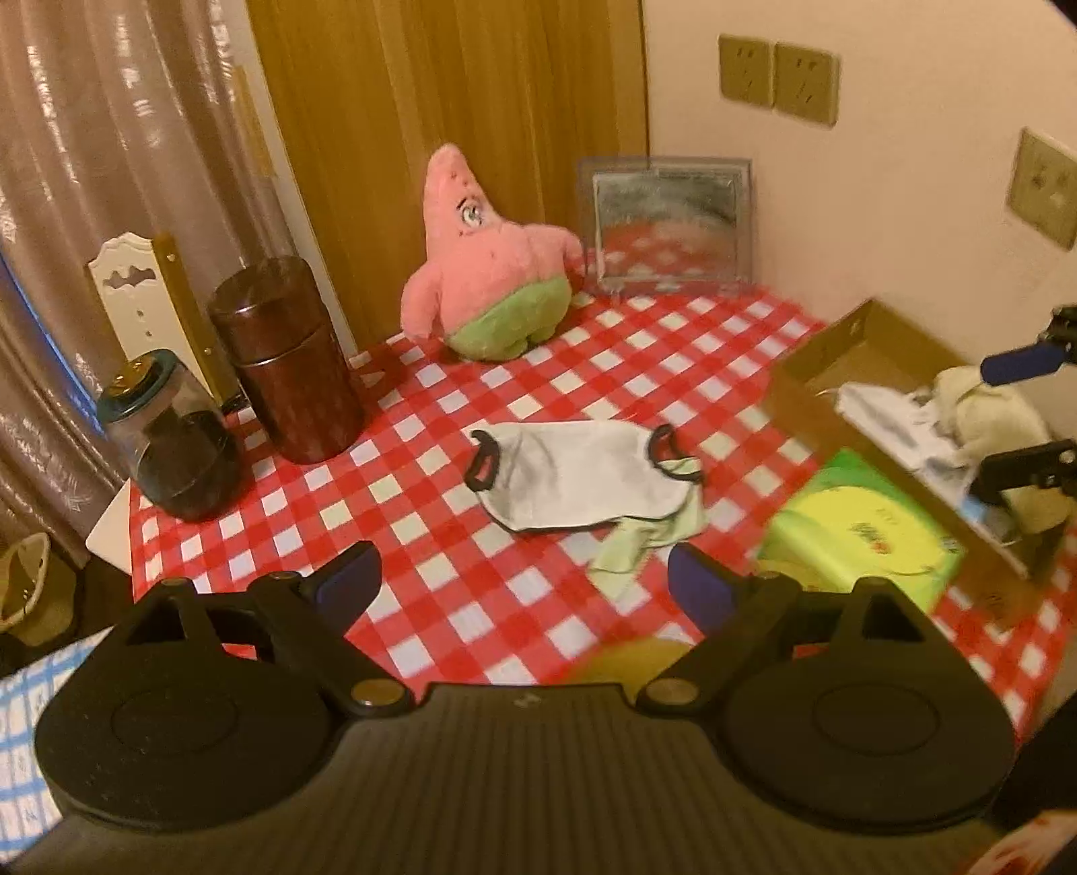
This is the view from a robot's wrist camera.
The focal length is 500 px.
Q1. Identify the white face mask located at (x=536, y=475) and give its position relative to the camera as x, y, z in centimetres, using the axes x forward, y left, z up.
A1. (42.2, -0.8, -4.1)

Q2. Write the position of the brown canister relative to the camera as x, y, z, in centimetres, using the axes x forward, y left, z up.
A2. (39.3, 22.4, 9.6)

